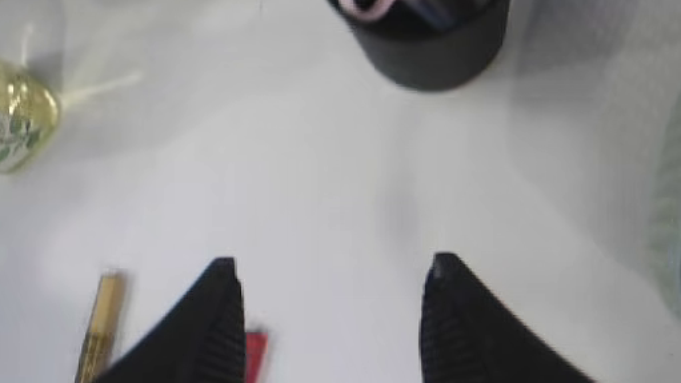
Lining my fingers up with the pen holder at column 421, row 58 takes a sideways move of four centimetres to the right.
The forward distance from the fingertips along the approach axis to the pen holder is seventeen centimetres.
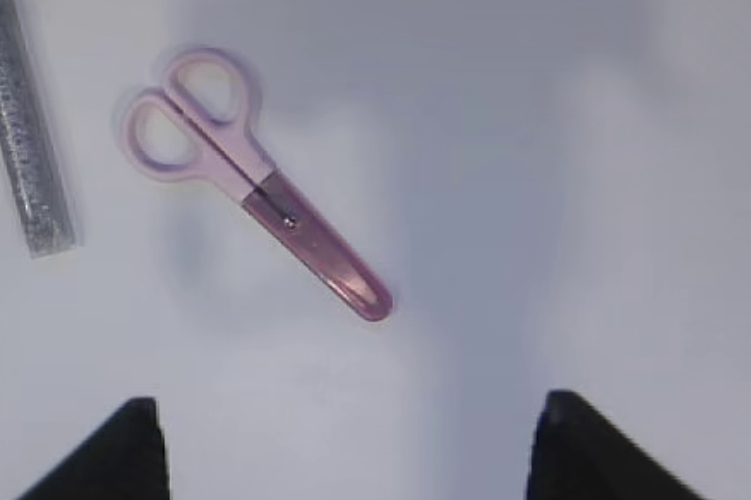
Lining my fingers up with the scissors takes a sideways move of four centimetres to the left.
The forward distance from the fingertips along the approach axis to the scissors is twenty centimetres.
